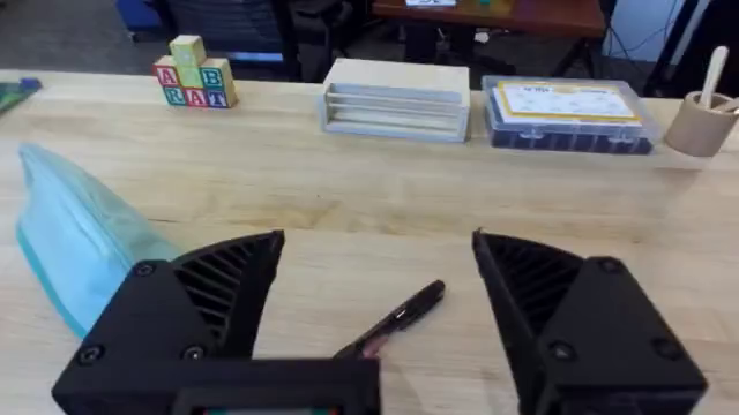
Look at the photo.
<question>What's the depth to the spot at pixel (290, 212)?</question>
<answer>Around 43.0 cm</answer>
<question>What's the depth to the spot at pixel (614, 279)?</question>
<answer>Around 13.1 cm</answer>
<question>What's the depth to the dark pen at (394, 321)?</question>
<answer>Around 32.6 cm</answer>
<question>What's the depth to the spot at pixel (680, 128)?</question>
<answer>Around 50.9 cm</answer>
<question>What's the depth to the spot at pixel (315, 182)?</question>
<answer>Around 46.7 cm</answer>
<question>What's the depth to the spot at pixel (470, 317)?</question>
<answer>Around 33.8 cm</answer>
